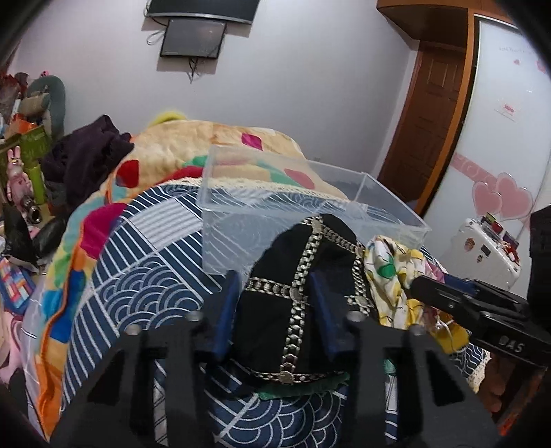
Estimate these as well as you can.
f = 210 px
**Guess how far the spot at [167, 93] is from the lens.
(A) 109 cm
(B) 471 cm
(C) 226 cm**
(A)

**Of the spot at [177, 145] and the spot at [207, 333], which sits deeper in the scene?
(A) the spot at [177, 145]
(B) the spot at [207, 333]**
(A)

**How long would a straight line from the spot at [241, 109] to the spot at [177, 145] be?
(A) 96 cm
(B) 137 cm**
(A)

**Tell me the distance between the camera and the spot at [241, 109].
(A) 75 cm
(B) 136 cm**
(B)

